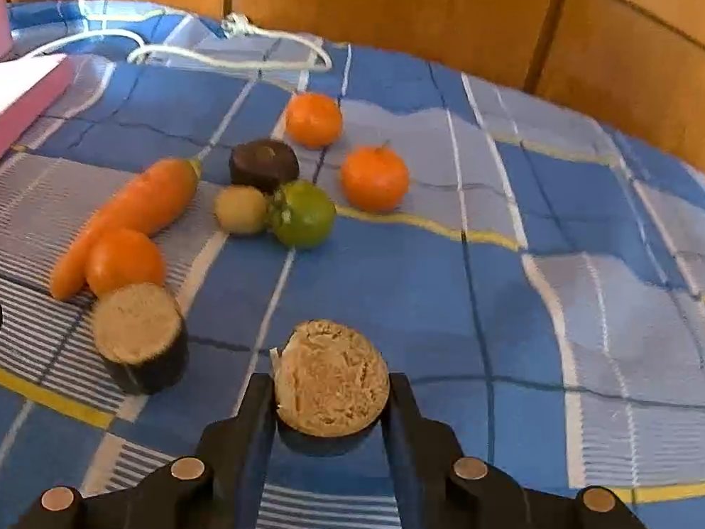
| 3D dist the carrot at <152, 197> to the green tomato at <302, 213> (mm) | 72 |
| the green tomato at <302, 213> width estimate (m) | 0.030 |
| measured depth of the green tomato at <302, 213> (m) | 0.197 |
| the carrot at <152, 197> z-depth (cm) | 19.5 |
